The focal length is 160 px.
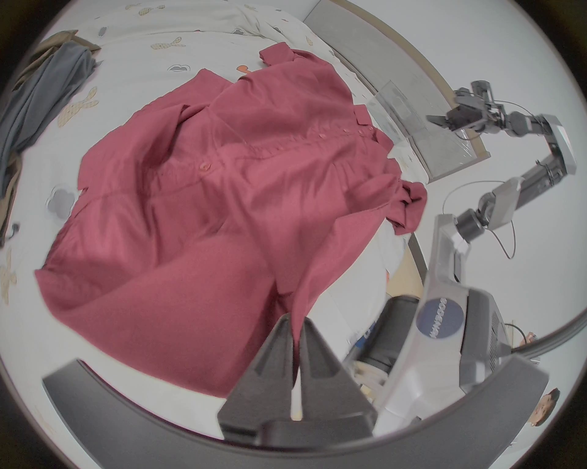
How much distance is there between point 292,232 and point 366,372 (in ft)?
0.956

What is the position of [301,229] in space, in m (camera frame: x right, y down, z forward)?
(0.008, -0.006, 0.167)

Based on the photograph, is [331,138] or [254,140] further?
[331,138]

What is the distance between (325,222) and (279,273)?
0.081 m

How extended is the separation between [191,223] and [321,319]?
0.178 m

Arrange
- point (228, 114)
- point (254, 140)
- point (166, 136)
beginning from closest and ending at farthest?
point (166, 136) → point (228, 114) → point (254, 140)

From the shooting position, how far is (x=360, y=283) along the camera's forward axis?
0.749ft

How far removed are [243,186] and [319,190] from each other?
10.0 centimetres

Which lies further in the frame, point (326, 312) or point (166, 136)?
point (326, 312)

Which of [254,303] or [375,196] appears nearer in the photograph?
[254,303]

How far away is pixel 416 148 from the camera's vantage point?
2.353 ft

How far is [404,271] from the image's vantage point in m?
1.060

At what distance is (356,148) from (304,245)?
251 millimetres

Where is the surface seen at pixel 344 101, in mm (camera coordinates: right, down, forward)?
(120, -318, 297)

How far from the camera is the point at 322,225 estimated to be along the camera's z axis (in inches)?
7.11

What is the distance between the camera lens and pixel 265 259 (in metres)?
0.142

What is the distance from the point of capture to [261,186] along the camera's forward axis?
0.500 ft

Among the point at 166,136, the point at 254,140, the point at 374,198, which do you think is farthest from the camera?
the point at 374,198

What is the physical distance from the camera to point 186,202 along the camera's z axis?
4.66 inches

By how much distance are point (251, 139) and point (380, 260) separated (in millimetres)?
277

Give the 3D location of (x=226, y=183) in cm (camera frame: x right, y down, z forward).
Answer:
(-6.1, -4.8, 13.5)

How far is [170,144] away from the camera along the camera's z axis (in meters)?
0.111

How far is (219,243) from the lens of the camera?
0.122m
